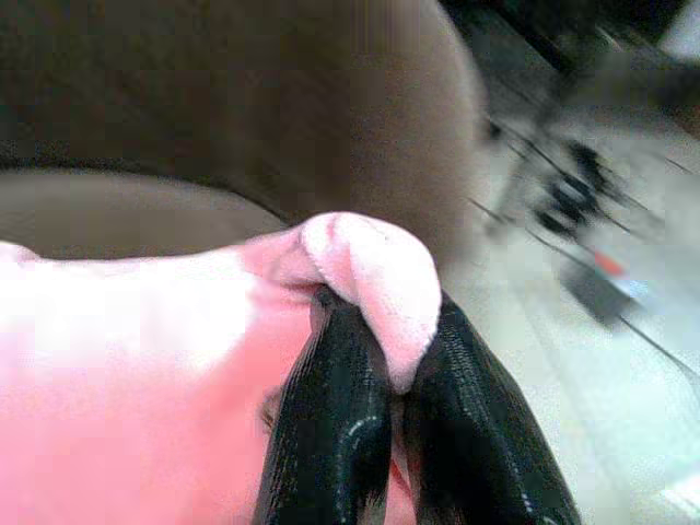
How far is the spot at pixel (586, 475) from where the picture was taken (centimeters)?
The depth is 83 centimeters.
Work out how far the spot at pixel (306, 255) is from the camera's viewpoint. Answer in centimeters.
The camera is 10 centimeters from the spot at pixel (306, 255).
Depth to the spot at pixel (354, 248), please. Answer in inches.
About 3 inches from the camera.
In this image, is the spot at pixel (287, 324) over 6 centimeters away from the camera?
yes
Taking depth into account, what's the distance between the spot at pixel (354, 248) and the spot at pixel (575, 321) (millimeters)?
It comes to 1153 millimeters.
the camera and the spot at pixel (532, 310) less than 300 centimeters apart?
yes
